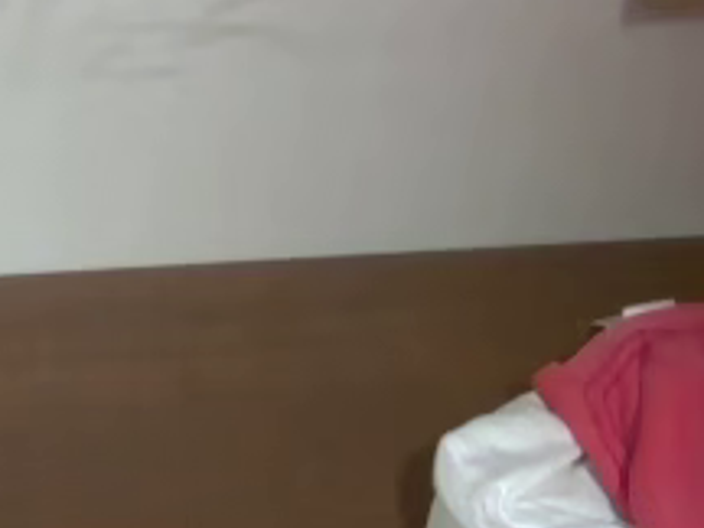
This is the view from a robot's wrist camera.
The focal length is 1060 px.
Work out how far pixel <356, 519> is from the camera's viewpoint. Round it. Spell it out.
Forty-two centimetres.
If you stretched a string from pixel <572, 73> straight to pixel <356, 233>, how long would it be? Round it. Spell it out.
Fifteen centimetres.
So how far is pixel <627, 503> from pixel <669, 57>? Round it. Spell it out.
Thirty-three centimetres.
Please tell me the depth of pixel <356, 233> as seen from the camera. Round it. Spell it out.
Sixty-seven centimetres.
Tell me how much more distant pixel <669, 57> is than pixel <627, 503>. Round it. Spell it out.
Twenty-five centimetres.
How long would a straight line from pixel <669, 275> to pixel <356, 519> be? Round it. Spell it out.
Thirty-two centimetres.
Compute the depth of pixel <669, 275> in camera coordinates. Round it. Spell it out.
Sixty-seven centimetres.
